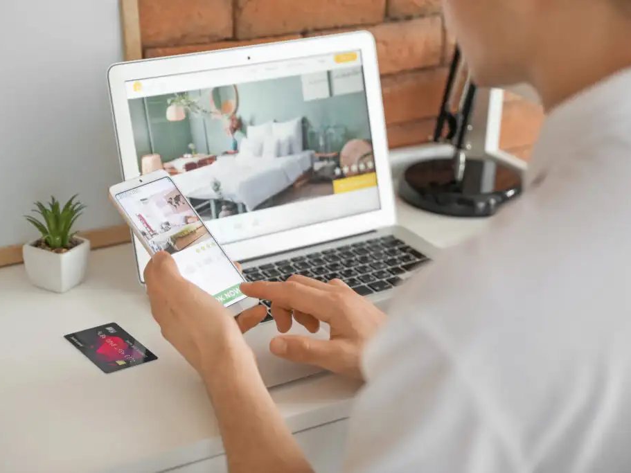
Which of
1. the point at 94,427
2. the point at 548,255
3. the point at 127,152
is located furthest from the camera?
the point at 127,152

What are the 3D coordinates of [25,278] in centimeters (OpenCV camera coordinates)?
(-42, 6, 104)

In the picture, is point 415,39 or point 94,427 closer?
point 94,427

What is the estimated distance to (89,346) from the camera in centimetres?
85

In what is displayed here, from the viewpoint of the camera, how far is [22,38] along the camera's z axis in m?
1.02

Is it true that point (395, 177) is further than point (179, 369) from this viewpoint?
Yes

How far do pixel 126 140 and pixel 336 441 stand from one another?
1.62ft

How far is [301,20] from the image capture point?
1.22m

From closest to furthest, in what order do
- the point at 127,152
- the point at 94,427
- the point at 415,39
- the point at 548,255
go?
1. the point at 548,255
2. the point at 94,427
3. the point at 127,152
4. the point at 415,39

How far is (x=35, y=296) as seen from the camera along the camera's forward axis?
0.98m

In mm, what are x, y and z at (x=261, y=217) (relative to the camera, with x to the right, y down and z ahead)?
(-80, -28, 1074)

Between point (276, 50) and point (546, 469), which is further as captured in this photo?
point (276, 50)

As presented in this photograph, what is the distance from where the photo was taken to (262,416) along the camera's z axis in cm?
64

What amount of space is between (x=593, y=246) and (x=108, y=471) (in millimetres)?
473

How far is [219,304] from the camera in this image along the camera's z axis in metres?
0.78

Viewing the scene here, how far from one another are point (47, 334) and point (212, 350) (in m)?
0.27

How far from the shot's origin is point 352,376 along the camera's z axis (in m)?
0.78

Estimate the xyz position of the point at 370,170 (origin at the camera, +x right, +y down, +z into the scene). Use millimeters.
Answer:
(89, -106, 1160)

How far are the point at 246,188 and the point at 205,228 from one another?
15 centimetres

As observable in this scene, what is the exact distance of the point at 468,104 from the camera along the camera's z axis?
1.32 metres

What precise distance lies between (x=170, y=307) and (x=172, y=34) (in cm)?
51

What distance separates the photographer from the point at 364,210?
1.15 meters

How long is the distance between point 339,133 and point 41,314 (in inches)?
20.2
